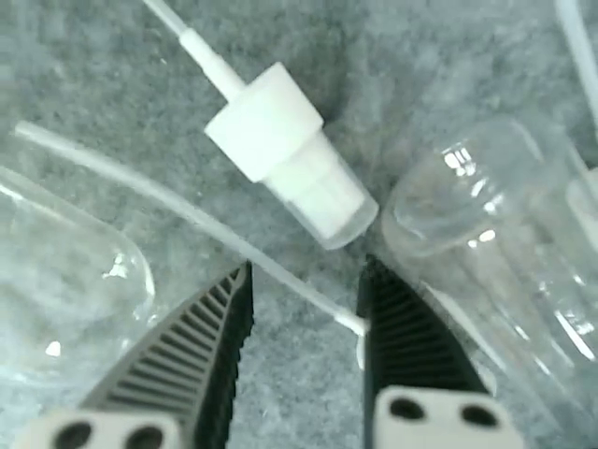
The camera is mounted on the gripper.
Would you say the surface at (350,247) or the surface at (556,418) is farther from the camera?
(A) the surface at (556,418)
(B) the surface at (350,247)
(A)
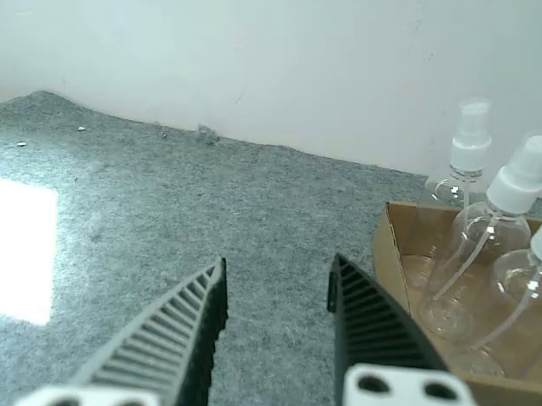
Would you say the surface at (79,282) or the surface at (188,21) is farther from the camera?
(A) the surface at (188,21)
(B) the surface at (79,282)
(A)
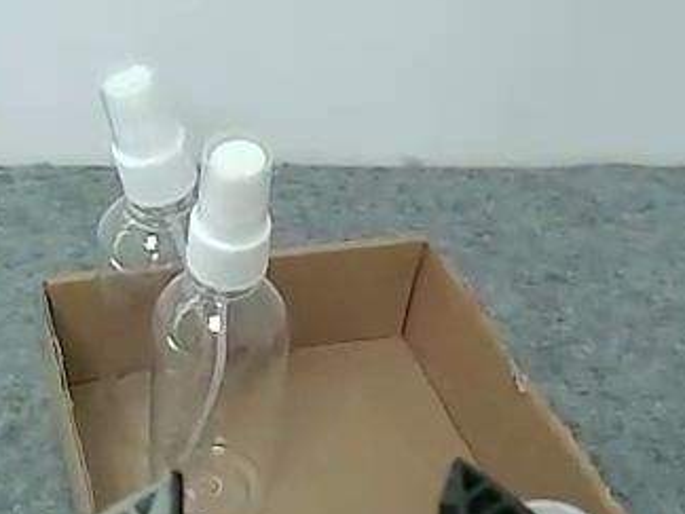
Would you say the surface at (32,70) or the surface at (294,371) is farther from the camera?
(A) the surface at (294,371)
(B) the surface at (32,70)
(B)
